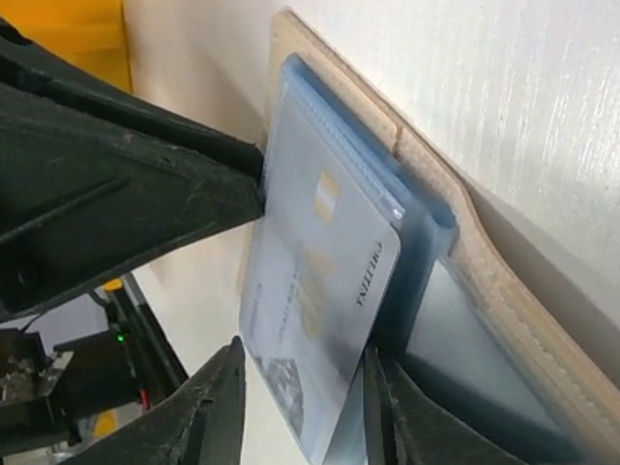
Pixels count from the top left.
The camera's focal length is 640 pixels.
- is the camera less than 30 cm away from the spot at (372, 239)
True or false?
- true
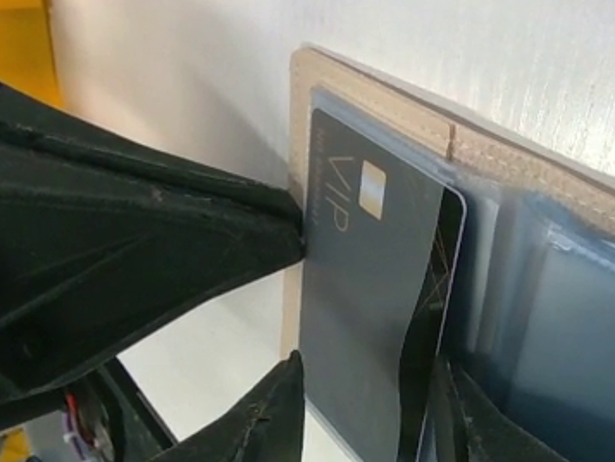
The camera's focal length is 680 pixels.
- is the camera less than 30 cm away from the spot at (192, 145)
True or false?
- true
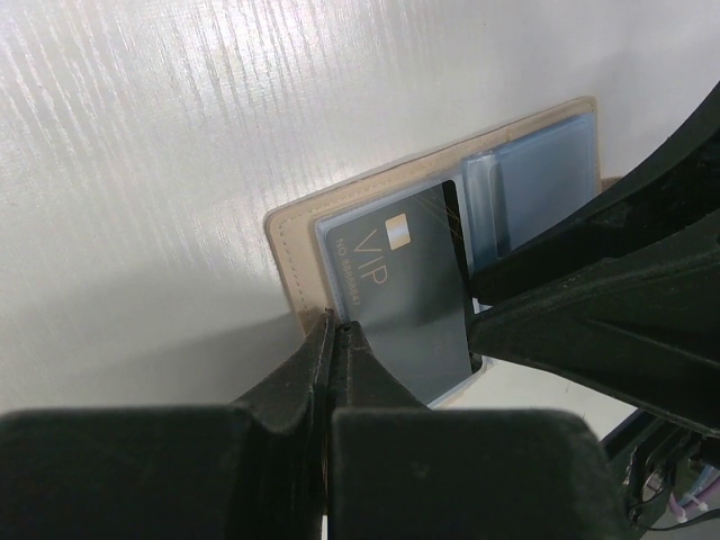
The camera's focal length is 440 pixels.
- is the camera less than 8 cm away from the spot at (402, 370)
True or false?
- false
